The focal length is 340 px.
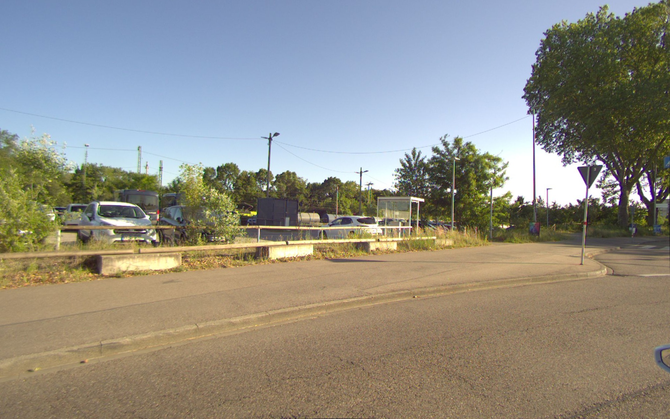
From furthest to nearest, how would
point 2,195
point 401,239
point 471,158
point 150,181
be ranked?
point 150,181, point 471,158, point 401,239, point 2,195

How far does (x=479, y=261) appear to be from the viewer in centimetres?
1037

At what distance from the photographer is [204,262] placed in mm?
8324

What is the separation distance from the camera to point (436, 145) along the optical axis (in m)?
23.7

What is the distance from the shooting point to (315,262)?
9161mm

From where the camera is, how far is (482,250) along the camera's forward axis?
43.6 ft

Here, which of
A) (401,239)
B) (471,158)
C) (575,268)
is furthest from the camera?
(471,158)

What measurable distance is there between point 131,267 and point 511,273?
8844mm

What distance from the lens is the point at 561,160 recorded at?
43728mm

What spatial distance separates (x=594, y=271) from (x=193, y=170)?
12.6m

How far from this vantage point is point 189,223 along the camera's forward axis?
36.5 ft

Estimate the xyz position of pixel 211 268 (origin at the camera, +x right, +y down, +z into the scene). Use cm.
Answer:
(-285, 123, 779)

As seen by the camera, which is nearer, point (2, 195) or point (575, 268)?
point (2, 195)

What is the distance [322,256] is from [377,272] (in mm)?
2554

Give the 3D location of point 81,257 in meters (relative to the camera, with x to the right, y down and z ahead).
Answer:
(-5.61, 0.96, 7.54)

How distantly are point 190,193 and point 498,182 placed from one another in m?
21.9

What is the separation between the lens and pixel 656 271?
32.6ft

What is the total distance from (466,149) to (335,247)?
16847 millimetres

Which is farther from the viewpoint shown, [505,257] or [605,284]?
[505,257]

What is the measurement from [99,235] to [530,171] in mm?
24134

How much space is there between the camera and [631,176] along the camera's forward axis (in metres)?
37.6

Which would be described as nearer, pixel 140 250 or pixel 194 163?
pixel 140 250

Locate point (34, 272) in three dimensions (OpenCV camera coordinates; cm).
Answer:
(-592, 113, 671)
